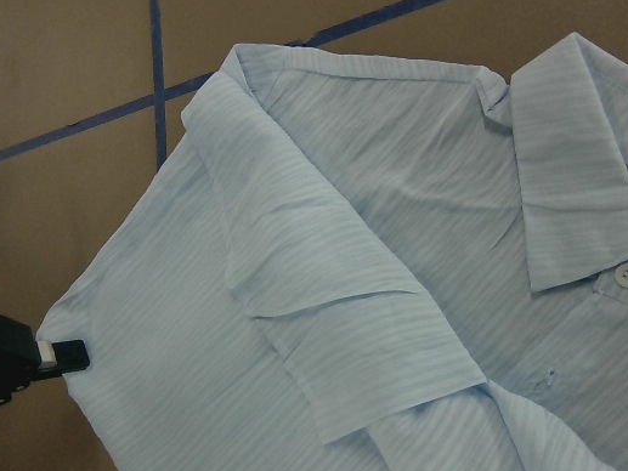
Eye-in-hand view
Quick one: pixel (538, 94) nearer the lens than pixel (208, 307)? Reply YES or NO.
YES.

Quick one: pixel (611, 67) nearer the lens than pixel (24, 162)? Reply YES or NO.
YES.

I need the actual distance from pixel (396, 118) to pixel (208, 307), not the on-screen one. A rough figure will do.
Approx. 7 inches.

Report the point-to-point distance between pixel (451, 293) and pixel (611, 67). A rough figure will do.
Approx. 6 inches.

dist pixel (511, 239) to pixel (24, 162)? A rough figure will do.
Approx. 16 inches.

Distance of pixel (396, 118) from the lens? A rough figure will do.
Approx. 13 inches.

